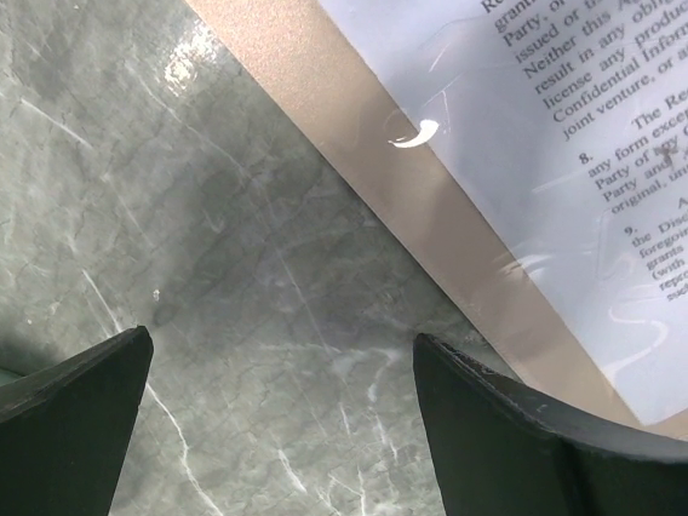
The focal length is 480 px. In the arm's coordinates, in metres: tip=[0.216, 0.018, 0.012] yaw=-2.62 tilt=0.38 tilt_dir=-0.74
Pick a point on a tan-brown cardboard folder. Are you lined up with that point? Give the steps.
Tan-brown cardboard folder: at (282, 36)
Spot straight below the gripper: (283, 331)
Error right in the image: about 0.002 m
Error up in the image: about 0.085 m
Image right, in the arm's axes = (cos(yaw), sin(yaw)) = (cos(-2.62), sin(-2.62)) = (-0.867, -0.498)
Image up, in the arm's axes = (-sin(yaw), cos(yaw)) = (0.498, -0.867)
Move = error right * image right + error up * image up = 0.002 * (-0.867, -0.498) + 0.085 * (0.498, -0.867) = (0.041, -0.075) m
Goal = tip + move = (0.216, 0.018) + (0.041, -0.075) = (0.257, -0.057) m
Length of the move = sqrt(0.041^2 + (-0.075)^2) = 0.085 m
Lined up (within 0.02 m)? 0.085 >= 0.02, so no
